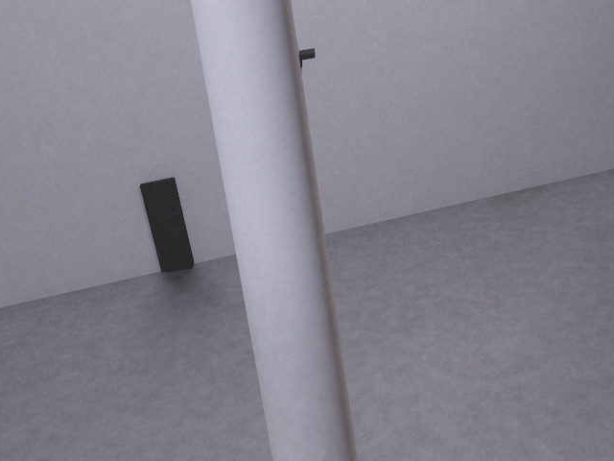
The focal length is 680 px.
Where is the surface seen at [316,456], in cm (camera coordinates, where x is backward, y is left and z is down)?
(-45.3, -0.6, 15.0)

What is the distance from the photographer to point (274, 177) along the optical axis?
0.409 metres

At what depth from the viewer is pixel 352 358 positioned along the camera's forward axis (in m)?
2.677

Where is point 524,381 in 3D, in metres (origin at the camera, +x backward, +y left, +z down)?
(-2.404, -0.760, 0.529)

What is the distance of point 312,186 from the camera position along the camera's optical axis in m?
0.427

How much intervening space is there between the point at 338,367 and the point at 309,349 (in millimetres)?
30

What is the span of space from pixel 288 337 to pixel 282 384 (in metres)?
0.034

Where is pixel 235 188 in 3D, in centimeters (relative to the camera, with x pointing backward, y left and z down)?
(-41.8, 4.4, -2.6)

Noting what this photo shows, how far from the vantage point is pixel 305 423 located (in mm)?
447

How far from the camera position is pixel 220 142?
1.371ft

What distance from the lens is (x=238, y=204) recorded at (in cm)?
42.0

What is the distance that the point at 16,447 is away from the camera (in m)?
2.462

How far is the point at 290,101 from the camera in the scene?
1.335ft

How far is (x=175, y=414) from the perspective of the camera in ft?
8.232

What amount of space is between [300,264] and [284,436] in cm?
12.0

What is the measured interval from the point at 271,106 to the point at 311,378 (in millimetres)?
175

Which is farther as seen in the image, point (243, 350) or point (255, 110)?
point (243, 350)

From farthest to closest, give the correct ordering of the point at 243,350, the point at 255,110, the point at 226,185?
the point at 243,350, the point at 226,185, the point at 255,110

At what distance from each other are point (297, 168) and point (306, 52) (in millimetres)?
407

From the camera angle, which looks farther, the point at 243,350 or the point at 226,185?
the point at 243,350

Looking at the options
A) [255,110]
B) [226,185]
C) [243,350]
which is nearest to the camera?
[255,110]

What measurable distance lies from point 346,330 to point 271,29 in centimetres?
253.9
